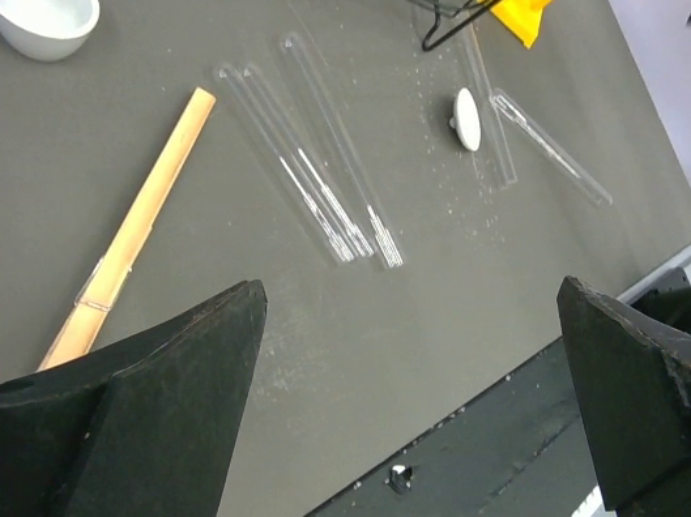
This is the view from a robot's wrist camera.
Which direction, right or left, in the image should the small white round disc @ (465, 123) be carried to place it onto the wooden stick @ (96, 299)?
Left

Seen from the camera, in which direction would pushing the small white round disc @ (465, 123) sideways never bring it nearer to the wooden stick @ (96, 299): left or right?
Right

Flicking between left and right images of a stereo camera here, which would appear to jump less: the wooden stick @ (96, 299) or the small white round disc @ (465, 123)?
The small white round disc

